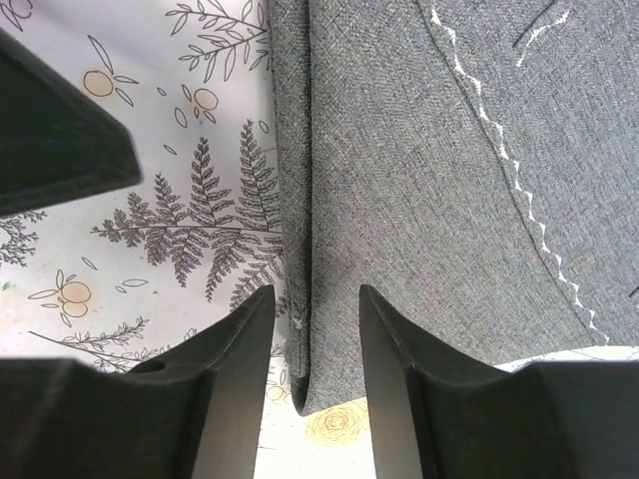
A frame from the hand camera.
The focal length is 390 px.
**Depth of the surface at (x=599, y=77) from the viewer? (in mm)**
174

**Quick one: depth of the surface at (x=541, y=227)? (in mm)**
204

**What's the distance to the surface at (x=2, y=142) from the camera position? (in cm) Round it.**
6

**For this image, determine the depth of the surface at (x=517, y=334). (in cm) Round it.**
23

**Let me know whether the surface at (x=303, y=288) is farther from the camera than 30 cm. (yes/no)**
No.

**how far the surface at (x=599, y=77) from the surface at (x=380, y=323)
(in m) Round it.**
0.16

